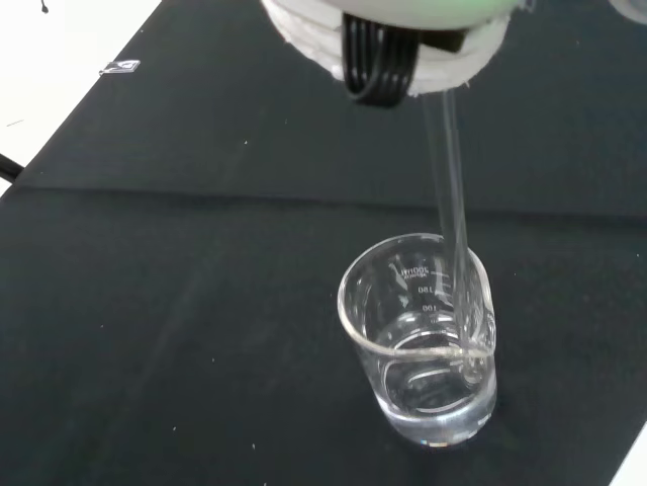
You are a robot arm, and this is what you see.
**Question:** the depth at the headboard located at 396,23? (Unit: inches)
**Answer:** I don't see the headboard anywhere in the frame.

